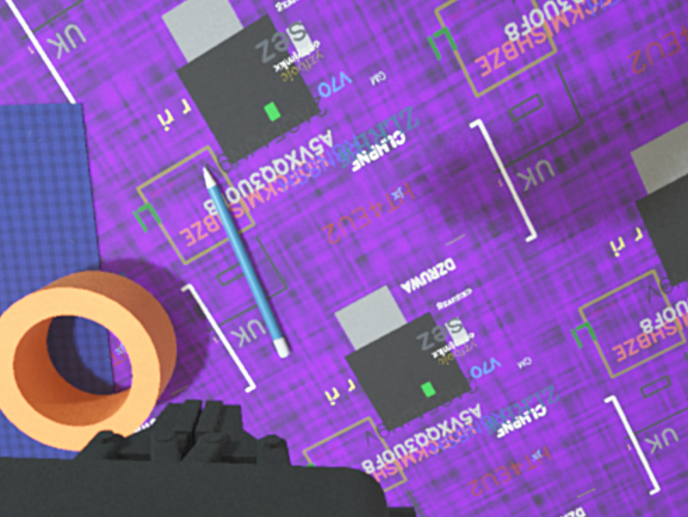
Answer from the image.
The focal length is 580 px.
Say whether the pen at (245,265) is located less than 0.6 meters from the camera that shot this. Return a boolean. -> true
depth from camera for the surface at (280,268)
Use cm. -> That's 40.1 centimeters.
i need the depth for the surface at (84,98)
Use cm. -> I'd say 37.1 centimeters.
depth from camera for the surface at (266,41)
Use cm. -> Its depth is about 37.2 centimeters.
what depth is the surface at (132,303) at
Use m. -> Somewhere near 0.363 meters.
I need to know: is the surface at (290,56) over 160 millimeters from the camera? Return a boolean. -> true
